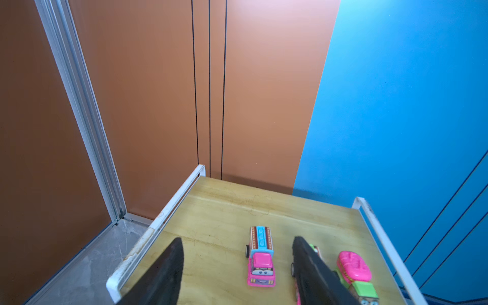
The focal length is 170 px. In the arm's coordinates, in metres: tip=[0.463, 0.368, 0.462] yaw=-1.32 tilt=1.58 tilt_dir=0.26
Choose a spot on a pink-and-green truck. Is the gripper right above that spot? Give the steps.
Pink-and-green truck: at (354, 266)
Where the gripper would land: below the picture
Error right in the picture ≈ 0.126 m
Error up in the picture ≈ 0.043 m
Picture right, in the arm's axes = (cos(yaw), sin(yaw)) = (cos(-1.32), sin(-1.32)) = (0.248, -0.969)
Picture up, in the arm's axes = (-sin(yaw), cos(yaw)) = (0.969, 0.248)
Move = error right * picture right + error up * picture up = 0.126 * (0.248, -0.969) + 0.043 * (0.969, 0.248) = (0.073, -0.111) m
Goal = tip + move = (0.463, 0.368) + (0.073, -0.111) = (0.536, 0.257) m
Length of the move = sqrt(0.073^2 + (-0.111)^2) = 0.133 m
Lined up (within 0.02 m)? 0.133 >= 0.02, so no
